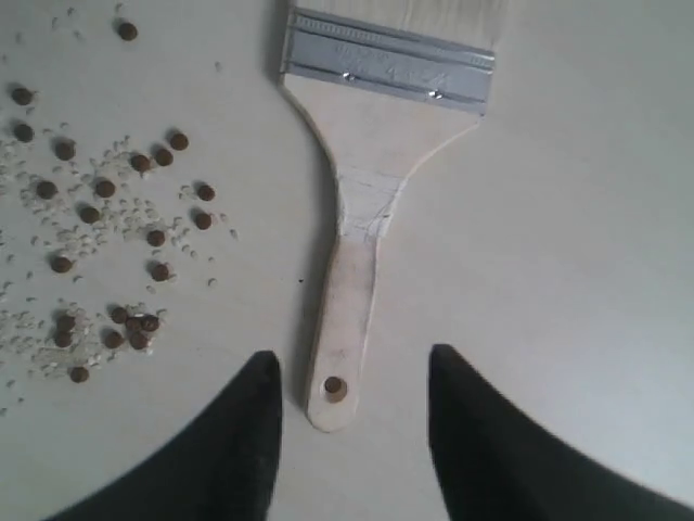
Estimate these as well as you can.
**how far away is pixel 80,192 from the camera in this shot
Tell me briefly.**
Looks like 24.5 cm.

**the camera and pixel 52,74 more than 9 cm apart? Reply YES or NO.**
YES

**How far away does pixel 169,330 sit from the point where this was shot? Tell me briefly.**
That's 25.9 cm.

